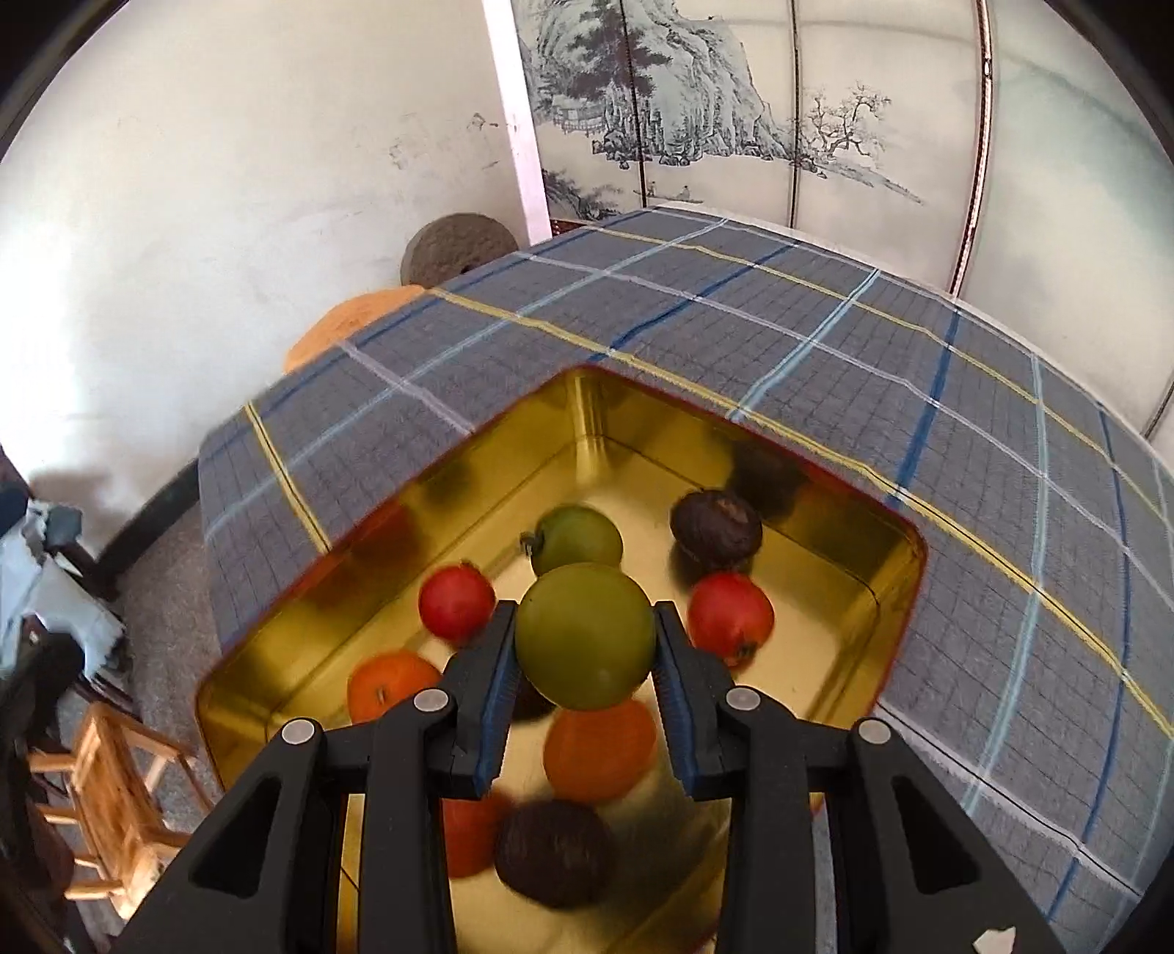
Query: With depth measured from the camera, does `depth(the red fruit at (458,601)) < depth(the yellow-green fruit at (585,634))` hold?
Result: No.
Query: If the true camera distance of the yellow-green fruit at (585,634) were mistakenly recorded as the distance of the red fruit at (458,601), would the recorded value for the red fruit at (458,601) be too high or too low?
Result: Too low.
